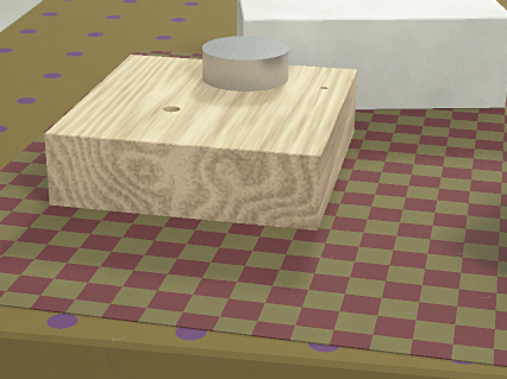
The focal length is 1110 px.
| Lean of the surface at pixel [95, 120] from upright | 90° |
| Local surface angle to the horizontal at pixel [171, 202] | 90° |
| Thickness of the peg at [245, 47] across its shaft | 48mm |
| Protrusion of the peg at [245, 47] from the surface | 17mm |
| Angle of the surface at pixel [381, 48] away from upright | 0° |
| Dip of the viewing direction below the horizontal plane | 23° |
